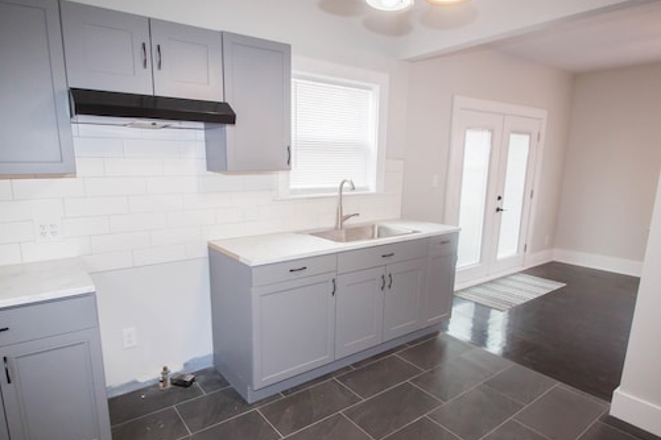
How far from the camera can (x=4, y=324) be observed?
4.96 feet

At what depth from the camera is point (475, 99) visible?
4.51 meters

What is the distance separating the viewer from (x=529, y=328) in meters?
3.69

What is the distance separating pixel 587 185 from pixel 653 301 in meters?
4.32

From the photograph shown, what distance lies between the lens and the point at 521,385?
8.93 feet

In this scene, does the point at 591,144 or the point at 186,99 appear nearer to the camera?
the point at 186,99

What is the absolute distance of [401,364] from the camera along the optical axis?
2925 mm

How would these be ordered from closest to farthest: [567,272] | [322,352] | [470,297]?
[322,352]
[470,297]
[567,272]

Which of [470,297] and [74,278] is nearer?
[74,278]

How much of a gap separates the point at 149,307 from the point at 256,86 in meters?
1.59

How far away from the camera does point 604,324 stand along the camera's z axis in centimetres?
386

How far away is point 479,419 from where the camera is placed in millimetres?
2324

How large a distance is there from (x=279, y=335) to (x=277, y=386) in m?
0.39

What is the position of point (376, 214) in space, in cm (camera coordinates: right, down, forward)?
(42, -5, 369)

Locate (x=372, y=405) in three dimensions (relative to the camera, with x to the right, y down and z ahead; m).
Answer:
(0.26, 1.17, 2.41)

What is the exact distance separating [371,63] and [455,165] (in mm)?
1613

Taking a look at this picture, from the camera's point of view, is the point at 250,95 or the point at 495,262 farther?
the point at 495,262

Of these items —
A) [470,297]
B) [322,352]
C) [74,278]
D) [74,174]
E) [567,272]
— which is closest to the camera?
[74,278]

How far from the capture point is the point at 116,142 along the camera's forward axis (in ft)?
7.38

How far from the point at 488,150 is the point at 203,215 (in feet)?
11.9

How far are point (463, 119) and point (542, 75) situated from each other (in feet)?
6.08

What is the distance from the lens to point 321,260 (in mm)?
2474

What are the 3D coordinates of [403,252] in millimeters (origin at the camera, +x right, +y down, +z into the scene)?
(538, 250, 2975)
